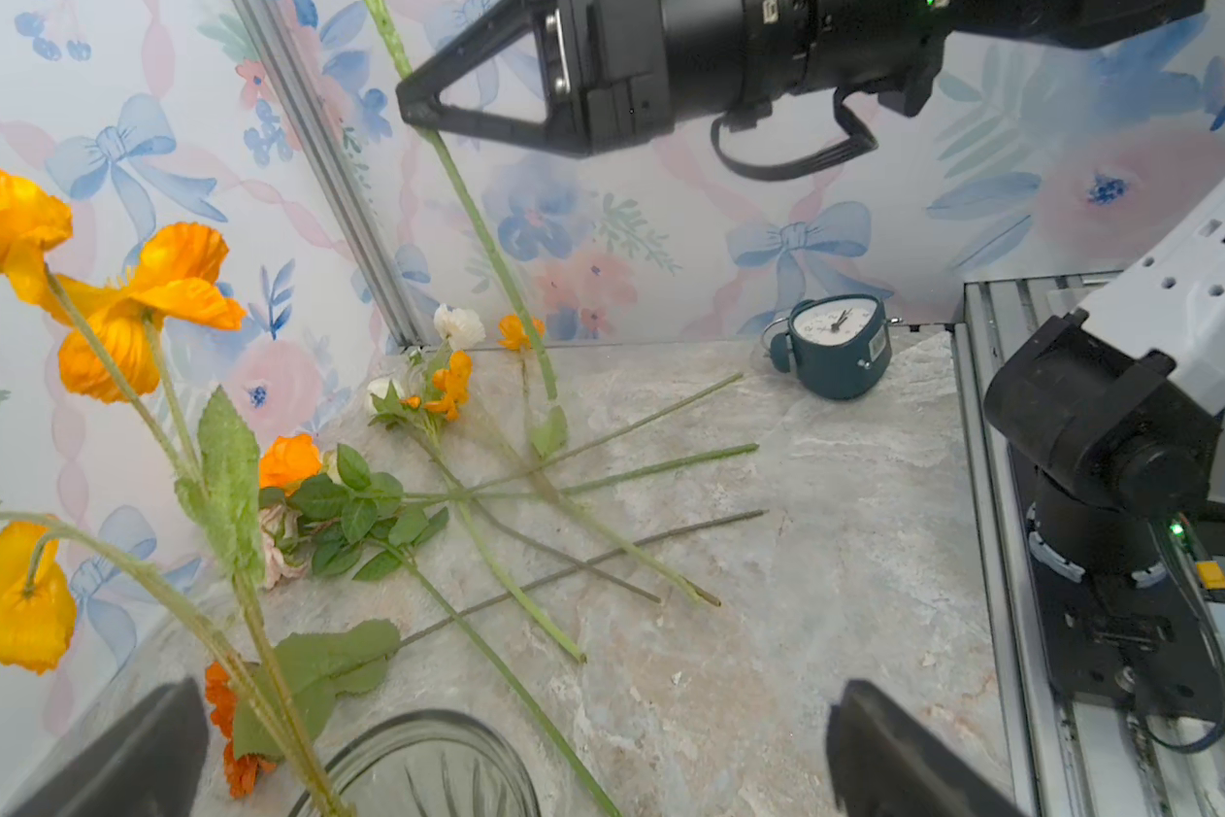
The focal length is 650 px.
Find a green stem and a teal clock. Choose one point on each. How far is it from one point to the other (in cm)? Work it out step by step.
Green stem: pixel (442, 600), depth ≈ 53.8 cm
Teal clock: pixel (830, 345), depth ≈ 57.3 cm
Offset across the image ≈ 39.0 cm
Depth offset = 57.3 - 53.8 = 3.5 cm
Total distance = √(offset across the image² + depth offset²) = √(39.0² + 3.5²) = 39.2 cm
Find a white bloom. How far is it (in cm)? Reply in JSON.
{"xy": [454, 321], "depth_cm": 83.6}
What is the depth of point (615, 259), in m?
0.80
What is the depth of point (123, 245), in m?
0.67
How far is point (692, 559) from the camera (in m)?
0.51
